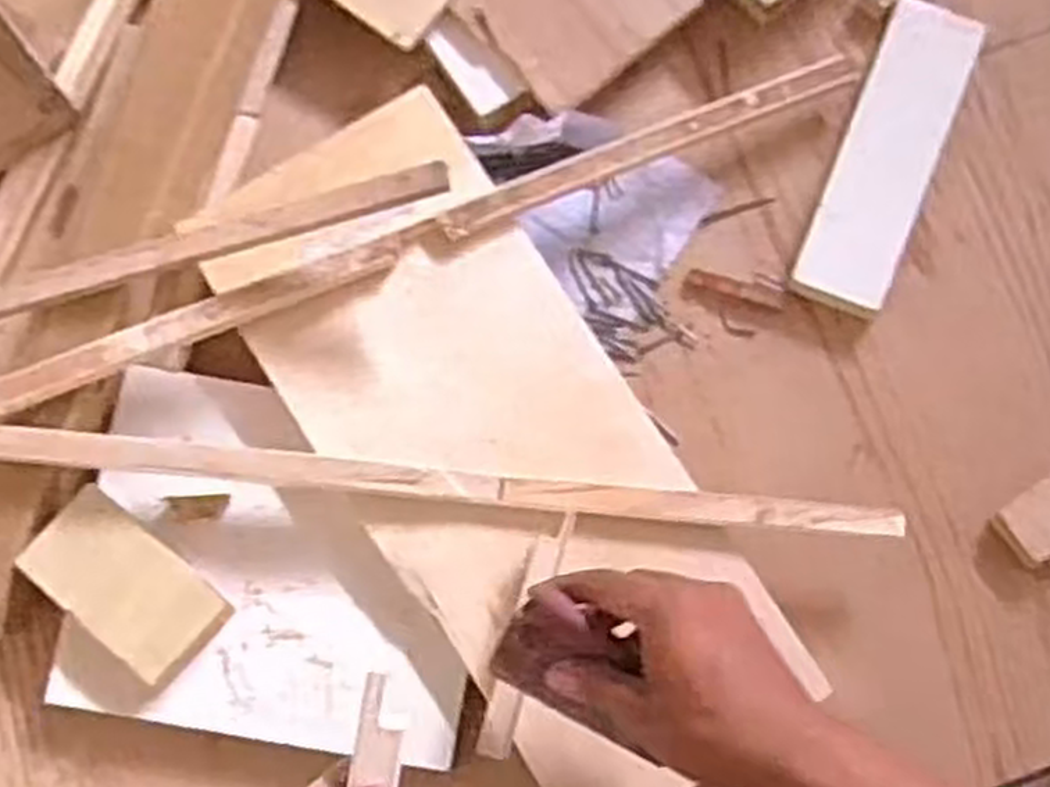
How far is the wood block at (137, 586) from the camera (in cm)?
62.8
